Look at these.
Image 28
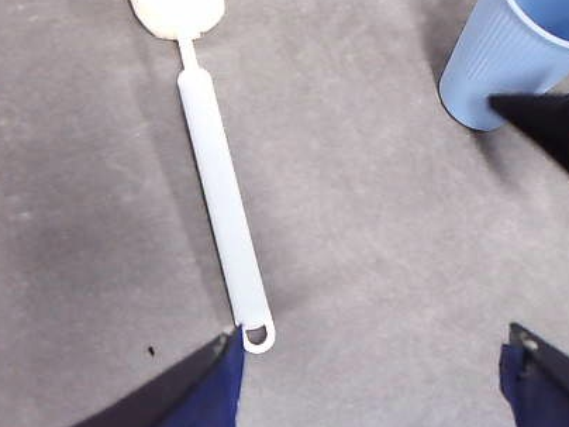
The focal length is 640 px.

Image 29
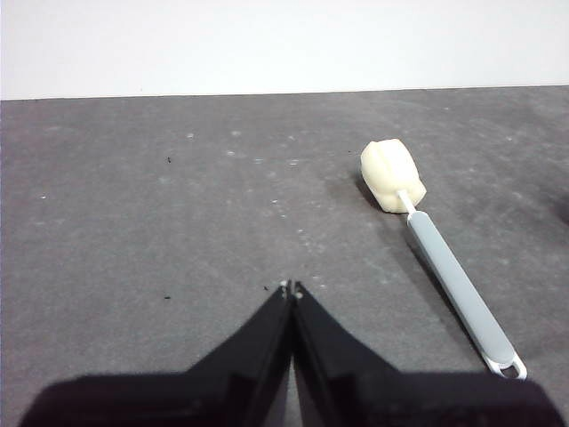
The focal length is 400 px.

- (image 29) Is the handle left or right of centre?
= right
